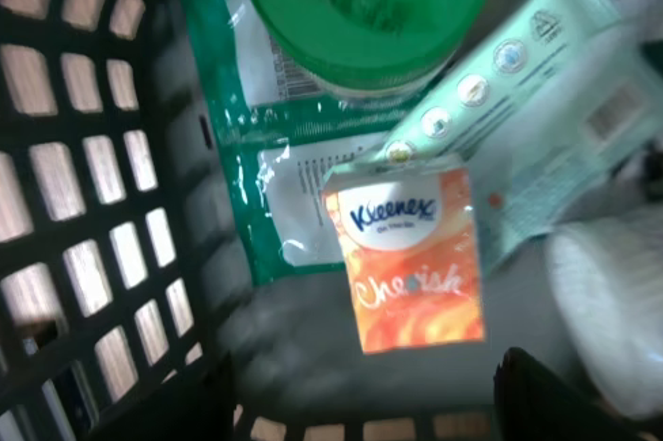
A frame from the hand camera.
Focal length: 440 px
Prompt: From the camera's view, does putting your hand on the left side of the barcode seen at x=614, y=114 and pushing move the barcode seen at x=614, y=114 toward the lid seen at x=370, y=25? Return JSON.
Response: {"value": "no"}

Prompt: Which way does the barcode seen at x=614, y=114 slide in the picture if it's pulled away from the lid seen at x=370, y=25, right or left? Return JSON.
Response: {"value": "right"}

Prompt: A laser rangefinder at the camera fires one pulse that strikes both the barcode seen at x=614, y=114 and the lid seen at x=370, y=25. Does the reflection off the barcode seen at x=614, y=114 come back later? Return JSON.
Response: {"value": "yes"}

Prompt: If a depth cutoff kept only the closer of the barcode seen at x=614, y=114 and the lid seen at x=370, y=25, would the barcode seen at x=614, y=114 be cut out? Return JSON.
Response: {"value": "yes"}

